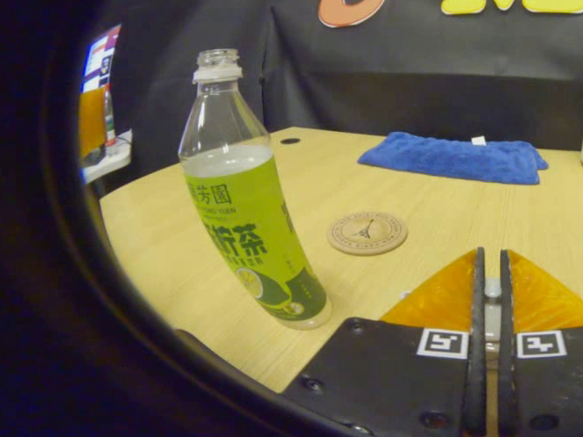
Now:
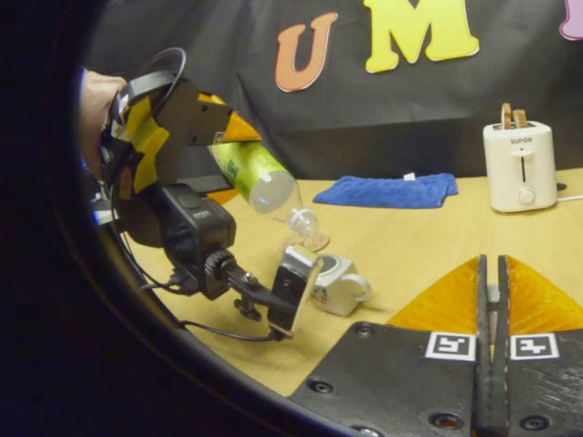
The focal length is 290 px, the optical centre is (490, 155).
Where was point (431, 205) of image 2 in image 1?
[527, 180]
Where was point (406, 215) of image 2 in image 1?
[499, 192]
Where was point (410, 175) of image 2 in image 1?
[479, 139]
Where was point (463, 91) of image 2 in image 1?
[564, 50]
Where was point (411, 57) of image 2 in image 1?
[503, 3]
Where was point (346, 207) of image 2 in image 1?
[411, 174]
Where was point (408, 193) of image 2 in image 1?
[490, 161]
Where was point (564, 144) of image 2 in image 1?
out of view
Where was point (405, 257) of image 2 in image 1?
[542, 250]
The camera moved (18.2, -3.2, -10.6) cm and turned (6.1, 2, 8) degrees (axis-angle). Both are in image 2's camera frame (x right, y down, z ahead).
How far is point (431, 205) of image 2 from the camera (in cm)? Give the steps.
Match in image 1: (527, 180)
Lens distortion: too large to triangulate
Depth ~ 59.3 cm
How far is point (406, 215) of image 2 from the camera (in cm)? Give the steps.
Match in image 1: (499, 192)
Lens distortion: too large to triangulate
Depth ~ 54.9 cm
